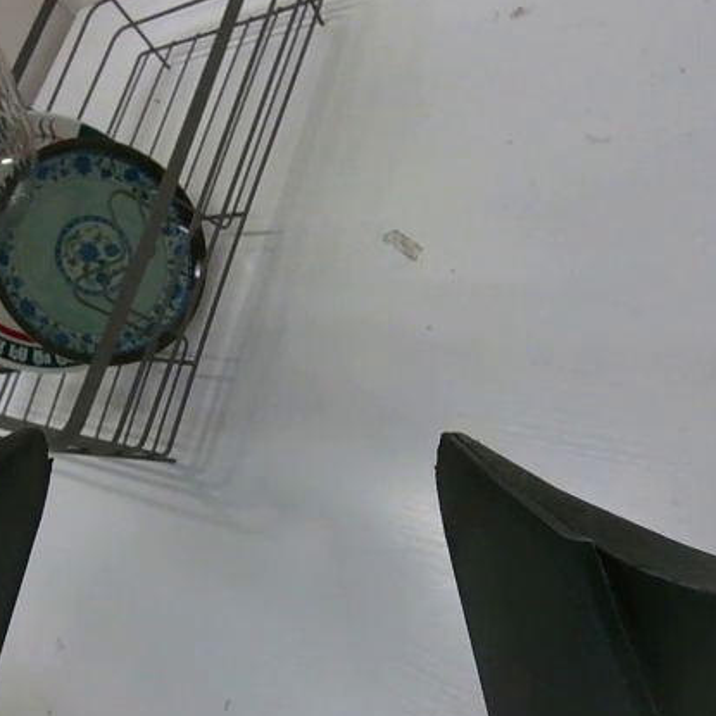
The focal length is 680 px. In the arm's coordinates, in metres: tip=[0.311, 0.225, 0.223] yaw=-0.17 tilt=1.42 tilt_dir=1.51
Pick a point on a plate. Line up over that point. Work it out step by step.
Plate: at (61, 263)
Where the gripper would land: (525, 592)
Offset right in the picture ≈ -0.224 m
Offset up in the picture ≈ 0.209 m
Picture right, in the arm's axes = (cos(yaw), sin(yaw)) = (cos(-0.17), sin(-0.17)) = (0.986, -0.169)
Picture up, in the arm's axes = (-sin(yaw), cos(yaw)) = (0.169, 0.986)
Move = offset right * picture right + offset up * picture up = -0.224 * (0.986, -0.169) + 0.209 * (0.169, 0.986) = (-0.186, 0.244) m
New position = tip + move = (0.311, 0.225) + (-0.186, 0.244) = (0.125, 0.469) m
Length of the move = sqrt((-0.186)^2 + 0.244^2) = 0.307 m
Lined up before moving (within 0.02 m)? 0.307 >= 0.02, so no
